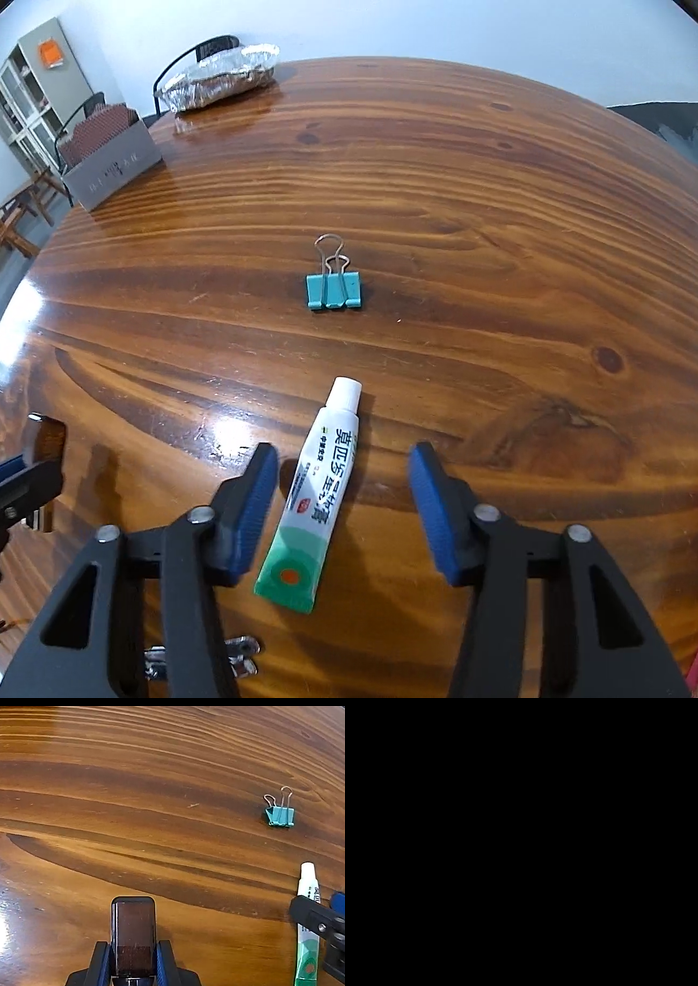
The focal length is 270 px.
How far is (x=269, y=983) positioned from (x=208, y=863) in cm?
9.4

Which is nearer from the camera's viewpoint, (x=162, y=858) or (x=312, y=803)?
(x=162, y=858)

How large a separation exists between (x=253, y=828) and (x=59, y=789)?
155 mm

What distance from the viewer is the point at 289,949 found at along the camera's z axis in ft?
0.570

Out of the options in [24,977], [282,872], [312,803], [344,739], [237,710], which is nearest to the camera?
[24,977]

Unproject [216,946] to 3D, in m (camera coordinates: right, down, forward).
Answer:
(0.029, 0.062, 0.160)

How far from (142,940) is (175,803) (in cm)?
12.3

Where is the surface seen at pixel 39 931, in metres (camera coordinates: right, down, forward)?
(-0.075, 0.048, 0.136)

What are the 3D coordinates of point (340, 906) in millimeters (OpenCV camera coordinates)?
(142, 44, 192)

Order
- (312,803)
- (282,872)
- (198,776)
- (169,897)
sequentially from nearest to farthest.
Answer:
(169,897) → (282,872) → (198,776) → (312,803)

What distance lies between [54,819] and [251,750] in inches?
8.44

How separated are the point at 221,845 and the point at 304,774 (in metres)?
0.173

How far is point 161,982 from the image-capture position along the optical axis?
0.085 m

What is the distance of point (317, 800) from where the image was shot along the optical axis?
271mm

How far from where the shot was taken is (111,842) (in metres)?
0.176

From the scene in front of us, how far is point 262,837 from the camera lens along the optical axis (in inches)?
8.51

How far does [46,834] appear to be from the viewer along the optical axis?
0.166 meters

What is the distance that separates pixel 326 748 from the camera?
0.352 m

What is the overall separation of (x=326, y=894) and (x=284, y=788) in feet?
0.367

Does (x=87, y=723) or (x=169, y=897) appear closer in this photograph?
(x=169, y=897)

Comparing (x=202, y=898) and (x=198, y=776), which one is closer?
(x=202, y=898)

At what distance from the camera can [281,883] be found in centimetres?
19.9

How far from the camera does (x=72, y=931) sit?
14.1 cm
